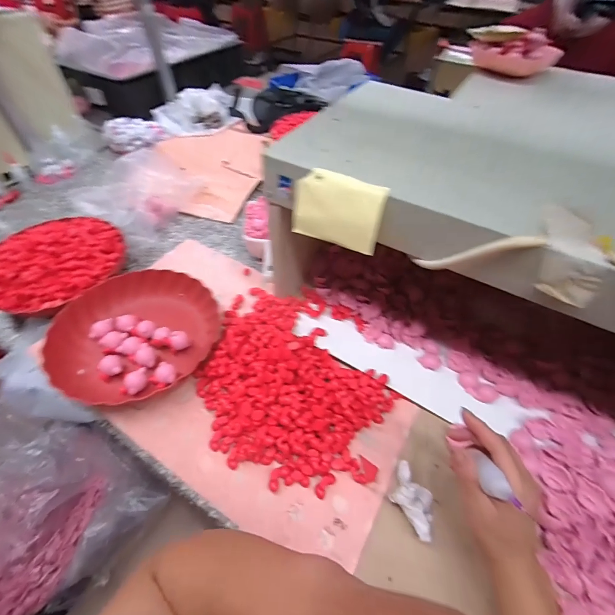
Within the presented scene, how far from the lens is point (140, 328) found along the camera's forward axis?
498 mm

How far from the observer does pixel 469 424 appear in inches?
12.48

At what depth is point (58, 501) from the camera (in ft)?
2.709

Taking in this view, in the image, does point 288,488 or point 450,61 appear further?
point 450,61

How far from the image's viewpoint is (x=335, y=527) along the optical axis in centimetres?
36.5

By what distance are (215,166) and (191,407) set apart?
63.7cm

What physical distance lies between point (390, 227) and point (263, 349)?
0.805 ft

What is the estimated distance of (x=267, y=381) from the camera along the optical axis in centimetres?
43.5

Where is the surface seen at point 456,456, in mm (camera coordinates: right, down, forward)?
(143, 143, 300)

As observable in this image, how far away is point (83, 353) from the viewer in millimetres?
488

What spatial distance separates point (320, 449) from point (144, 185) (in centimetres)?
63.1

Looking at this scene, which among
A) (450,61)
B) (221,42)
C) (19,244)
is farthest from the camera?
(221,42)

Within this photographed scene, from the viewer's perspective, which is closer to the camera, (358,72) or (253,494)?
(253,494)

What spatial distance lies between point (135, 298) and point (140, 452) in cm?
26.1

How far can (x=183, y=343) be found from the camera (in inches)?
19.47

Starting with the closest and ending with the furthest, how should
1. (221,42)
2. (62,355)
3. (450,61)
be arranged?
(62,355) → (450,61) → (221,42)

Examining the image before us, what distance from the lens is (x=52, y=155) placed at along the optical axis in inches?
31.46

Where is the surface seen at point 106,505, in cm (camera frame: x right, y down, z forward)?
(-57.6, 56.7, 90.0)

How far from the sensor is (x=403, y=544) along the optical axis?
1.155 ft

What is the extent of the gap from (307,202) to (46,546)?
1050 millimetres

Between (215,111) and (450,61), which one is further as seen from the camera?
(215,111)

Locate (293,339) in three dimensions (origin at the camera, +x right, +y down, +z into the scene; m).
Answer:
(-0.021, 0.048, 0.471)

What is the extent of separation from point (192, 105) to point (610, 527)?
4.164 ft
